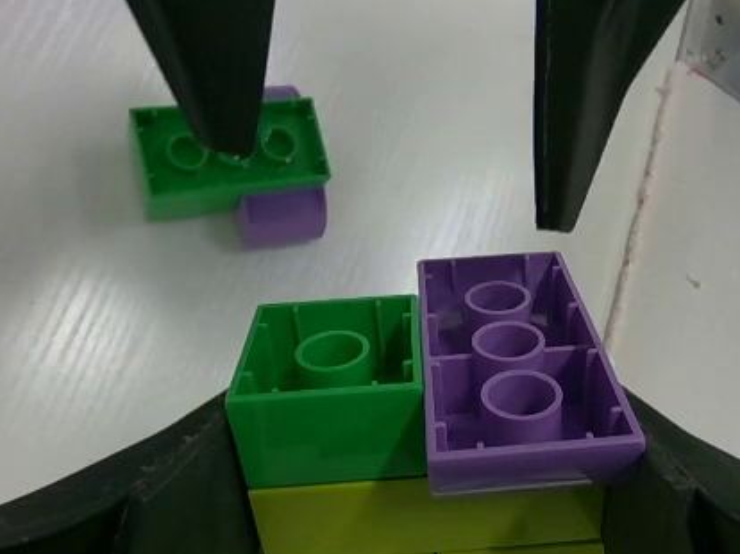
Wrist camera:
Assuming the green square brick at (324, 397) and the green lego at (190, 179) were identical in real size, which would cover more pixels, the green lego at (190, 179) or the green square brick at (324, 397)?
the green square brick
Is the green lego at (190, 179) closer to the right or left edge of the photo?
left
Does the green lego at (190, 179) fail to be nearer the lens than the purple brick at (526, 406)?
yes
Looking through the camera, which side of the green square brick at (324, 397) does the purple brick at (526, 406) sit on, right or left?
right
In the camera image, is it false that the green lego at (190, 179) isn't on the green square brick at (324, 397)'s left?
yes
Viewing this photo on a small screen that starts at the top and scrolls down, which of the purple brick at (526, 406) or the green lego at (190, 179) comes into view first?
the green lego
